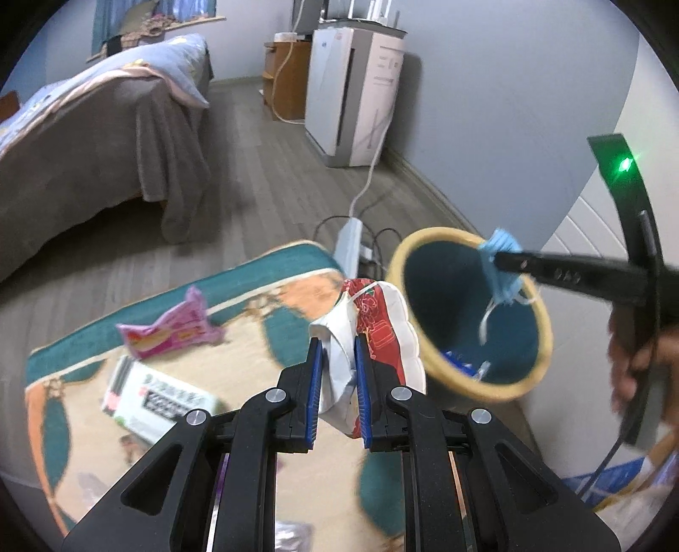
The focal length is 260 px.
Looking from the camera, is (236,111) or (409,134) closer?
(409,134)

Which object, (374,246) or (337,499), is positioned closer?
(337,499)

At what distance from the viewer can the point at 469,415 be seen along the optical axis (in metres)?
0.065

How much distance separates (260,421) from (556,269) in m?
0.170

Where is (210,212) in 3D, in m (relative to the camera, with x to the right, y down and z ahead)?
(-0.402, -0.210, 0.719)

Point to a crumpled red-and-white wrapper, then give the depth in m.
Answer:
(377,322), 0.150 m

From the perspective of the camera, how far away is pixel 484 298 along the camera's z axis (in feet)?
1.334

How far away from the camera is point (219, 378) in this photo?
0.228 meters

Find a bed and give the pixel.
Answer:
(93, 139)

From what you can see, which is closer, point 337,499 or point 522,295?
point 337,499

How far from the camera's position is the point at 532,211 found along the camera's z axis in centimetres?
51.5

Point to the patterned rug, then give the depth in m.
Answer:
[271, 297], 0.284 m

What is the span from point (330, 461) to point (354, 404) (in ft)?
0.452

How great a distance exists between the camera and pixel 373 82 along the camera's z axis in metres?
0.715

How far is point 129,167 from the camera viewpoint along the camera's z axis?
438mm

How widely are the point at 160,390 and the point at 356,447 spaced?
0.191m

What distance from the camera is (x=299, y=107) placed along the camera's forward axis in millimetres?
1258

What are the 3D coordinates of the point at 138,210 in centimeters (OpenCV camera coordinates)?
(-70.8, -24.5, 68.9)

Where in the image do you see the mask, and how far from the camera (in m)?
(503, 286), 0.211 m

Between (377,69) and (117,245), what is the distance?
103.1 cm

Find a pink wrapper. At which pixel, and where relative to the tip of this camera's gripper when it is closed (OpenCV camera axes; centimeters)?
(169,328), offset (-17.2, 1.4, 9.0)

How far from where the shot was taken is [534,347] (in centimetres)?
28.4

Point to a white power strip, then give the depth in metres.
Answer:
(349, 241), 0.611 metres
